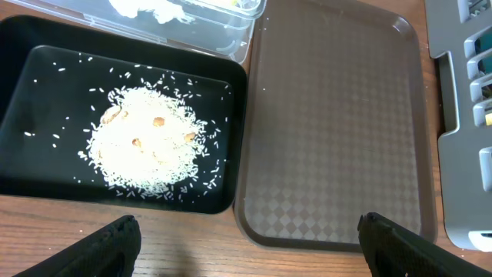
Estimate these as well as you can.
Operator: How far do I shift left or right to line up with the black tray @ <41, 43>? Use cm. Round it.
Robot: 25 centimetres left
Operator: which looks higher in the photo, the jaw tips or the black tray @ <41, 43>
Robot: The black tray @ <41, 43>
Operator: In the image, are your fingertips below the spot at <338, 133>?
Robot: Yes
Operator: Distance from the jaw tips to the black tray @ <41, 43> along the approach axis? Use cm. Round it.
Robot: Around 24 centimetres
